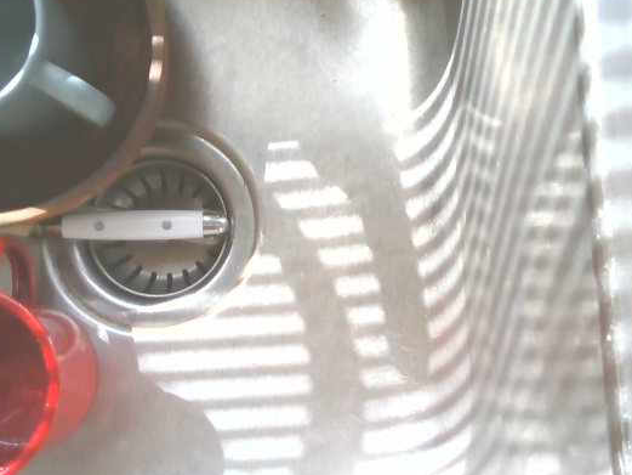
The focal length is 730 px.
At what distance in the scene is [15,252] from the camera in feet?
1.24

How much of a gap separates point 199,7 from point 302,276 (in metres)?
0.16

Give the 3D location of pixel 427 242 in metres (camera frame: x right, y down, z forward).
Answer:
(0.061, 0.003, 0.400)

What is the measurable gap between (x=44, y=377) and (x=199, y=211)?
11.8 centimetres

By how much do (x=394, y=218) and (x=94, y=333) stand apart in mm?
175

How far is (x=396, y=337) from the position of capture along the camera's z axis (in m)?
0.40

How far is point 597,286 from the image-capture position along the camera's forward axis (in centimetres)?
22.1

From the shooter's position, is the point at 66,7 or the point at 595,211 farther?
the point at 66,7

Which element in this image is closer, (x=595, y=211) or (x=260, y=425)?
(x=595, y=211)

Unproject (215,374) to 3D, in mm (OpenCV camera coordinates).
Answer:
(-54, 74, 403)

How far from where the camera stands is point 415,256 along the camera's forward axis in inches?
15.76

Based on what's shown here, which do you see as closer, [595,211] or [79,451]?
[595,211]

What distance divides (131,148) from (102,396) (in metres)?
0.14

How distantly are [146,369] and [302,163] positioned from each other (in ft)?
0.46

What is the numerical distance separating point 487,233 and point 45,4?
0.728 ft

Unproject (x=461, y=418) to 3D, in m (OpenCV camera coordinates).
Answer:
(0.078, 0.097, 0.397)

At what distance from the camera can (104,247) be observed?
0.41m

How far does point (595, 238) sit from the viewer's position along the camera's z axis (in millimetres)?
219

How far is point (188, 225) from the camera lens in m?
0.40

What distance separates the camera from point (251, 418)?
40.1cm

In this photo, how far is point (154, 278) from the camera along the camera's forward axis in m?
0.41
